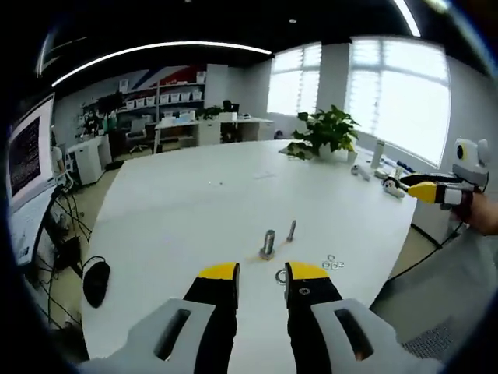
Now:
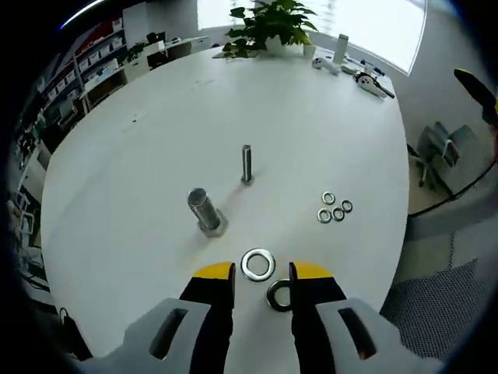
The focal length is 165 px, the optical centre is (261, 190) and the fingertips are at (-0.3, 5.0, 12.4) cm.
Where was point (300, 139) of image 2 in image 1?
[326, 225]
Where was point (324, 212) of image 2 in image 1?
[327, 263]
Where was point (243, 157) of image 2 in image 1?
[291, 226]
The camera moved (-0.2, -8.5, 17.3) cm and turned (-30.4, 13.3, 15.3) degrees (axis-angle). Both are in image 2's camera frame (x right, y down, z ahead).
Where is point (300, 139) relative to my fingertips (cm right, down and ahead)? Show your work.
Match in image 1: (326, 225)
Lens distortion: too large to triangulate
Depth by eye ~ 26.3 cm
Right of the camera ~ 6.7 cm
Down from the camera ~ -8.5 cm
Offset = (right, down, depth) - fingertips = (6.7, -8.5, 26.3) - (-0.3, 5.0, 12.4) = (7.0, -13.5, 13.9) cm
Is that point where the fingertips would close? no
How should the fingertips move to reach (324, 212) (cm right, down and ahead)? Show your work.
Match in image 1: (327, 263)
Lens distortion: too large to triangulate
Depth by eye ~ 19.5 cm
Right of the camera ~ 7.9 cm
Down from the camera ~ 2.8 cm
Offset = (right, down, depth) - fingertips = (7.9, 2.8, 19.5) - (-0.3, 5.0, 12.4) = (8.2, -2.2, 7.1) cm
Is that point where the fingertips would close? no
